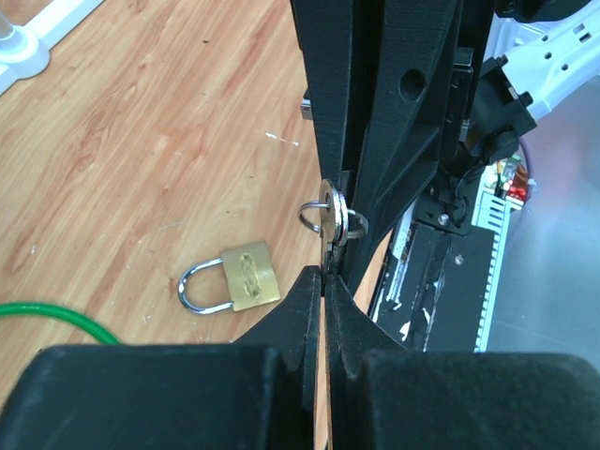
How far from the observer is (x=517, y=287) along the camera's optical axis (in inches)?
18.03

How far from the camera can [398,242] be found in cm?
46.8

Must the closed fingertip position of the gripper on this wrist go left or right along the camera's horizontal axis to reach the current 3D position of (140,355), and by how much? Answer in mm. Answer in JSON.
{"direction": "left", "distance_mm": 22}

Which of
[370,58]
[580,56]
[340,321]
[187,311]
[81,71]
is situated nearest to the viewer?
[340,321]

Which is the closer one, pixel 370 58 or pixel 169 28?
pixel 370 58

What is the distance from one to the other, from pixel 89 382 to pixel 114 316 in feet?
1.394

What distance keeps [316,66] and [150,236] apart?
36.3 cm

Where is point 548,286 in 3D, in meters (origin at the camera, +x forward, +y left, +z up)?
(0.462, -0.297, -0.073)

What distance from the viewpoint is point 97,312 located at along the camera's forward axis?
0.415m

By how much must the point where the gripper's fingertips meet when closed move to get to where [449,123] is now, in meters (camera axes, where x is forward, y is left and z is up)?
(0.017, -0.054, 0.063)

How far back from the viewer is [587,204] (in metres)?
0.509

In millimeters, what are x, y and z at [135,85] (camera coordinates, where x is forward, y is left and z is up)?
(518, 205, 174)

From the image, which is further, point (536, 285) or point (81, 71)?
point (81, 71)

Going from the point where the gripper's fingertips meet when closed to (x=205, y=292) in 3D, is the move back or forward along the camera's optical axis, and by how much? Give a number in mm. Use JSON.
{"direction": "forward", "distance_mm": 282}

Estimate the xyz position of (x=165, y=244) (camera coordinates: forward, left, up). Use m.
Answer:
(0.447, 0.145, -0.021)

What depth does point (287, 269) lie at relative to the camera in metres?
0.447

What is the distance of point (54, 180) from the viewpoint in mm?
464

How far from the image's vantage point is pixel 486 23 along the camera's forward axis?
0.145 meters

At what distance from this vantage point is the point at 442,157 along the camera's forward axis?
0.604ft

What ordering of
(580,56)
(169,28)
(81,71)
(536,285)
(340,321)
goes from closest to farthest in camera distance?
(340,321), (580,56), (536,285), (81,71), (169,28)

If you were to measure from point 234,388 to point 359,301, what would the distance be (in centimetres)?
41.9

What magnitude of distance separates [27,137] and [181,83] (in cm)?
18.5

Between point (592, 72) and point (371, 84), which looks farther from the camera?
point (592, 72)

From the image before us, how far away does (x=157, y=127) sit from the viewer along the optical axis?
19.68 inches

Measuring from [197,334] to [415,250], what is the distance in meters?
0.257

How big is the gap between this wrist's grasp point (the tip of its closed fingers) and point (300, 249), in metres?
0.307

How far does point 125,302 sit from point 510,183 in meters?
0.479
